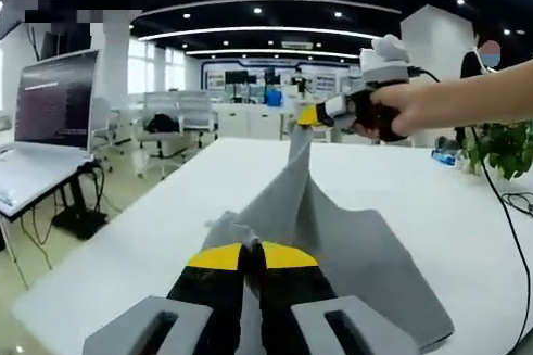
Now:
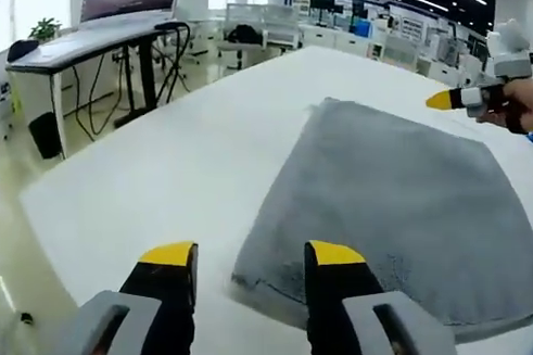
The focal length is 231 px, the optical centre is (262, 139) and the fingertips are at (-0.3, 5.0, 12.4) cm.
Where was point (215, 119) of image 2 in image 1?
[140, 245]
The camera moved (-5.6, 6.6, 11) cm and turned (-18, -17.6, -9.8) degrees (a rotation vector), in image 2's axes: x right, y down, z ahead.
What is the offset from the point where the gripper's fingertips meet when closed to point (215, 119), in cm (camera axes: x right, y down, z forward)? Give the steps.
Match in image 1: (140, 245)
Lens distortion: too large to triangulate
Depth: about 30.2 cm
Right of the camera = (x - centre x) * depth / focal length = (215 - 262) * 30.2 / 231 = -6.1 cm
Down from the camera = (y - centre y) * depth / focal length = (119 - 139) * 30.2 / 231 = -2.6 cm
Offset = (right, down, depth) - fingertips = (-6.1, -2.6, 30.2) - (-0.3, 5.0, 12.4) = (-5.8, -7.6, 17.8) cm
Between the fingers? no
